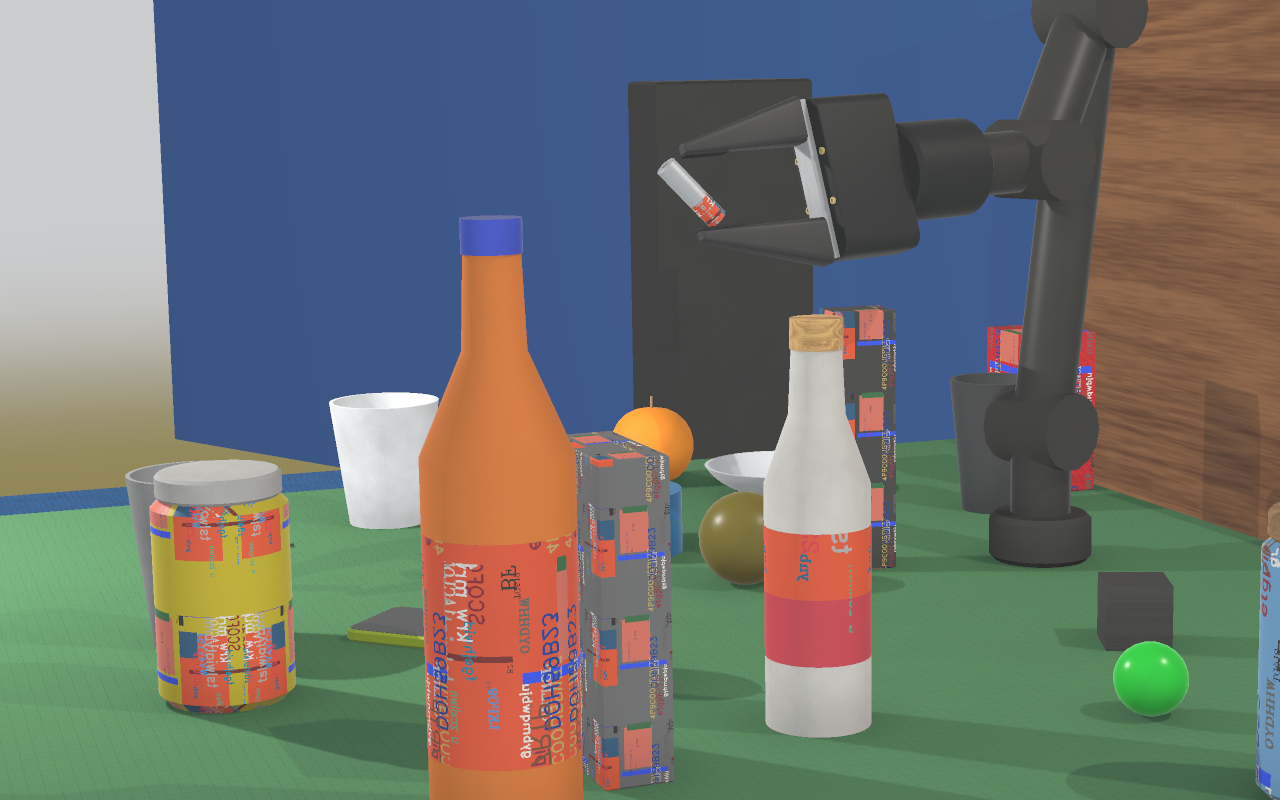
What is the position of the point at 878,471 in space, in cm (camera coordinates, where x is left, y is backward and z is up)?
(-17.4, -163.5, -5.2)

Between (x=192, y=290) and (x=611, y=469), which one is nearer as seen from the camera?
(x=611, y=469)

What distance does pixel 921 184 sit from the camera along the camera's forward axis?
1.50 m

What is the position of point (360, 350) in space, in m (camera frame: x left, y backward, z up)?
(0.741, -5.933, 0.131)

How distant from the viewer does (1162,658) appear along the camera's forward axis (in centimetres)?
125.5

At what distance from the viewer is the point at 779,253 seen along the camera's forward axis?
1455 mm

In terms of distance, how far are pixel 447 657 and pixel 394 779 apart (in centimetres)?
14.5

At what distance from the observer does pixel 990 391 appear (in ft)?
5.93

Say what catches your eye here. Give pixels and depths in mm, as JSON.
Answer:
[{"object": "ball", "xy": [1151, 678], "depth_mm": 1251}, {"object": "battery", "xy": [691, 192], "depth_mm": 1425}]

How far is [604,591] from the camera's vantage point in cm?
114.3

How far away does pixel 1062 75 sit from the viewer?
1.60 m

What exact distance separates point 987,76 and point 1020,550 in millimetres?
2985

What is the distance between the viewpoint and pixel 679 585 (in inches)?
63.21

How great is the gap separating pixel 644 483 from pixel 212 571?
0.968 ft

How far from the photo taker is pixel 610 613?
1145 mm

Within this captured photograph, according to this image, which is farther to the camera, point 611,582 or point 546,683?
point 611,582

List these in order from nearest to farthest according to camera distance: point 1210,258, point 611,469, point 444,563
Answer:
point 444,563
point 611,469
point 1210,258

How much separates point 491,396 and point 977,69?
11.806 ft
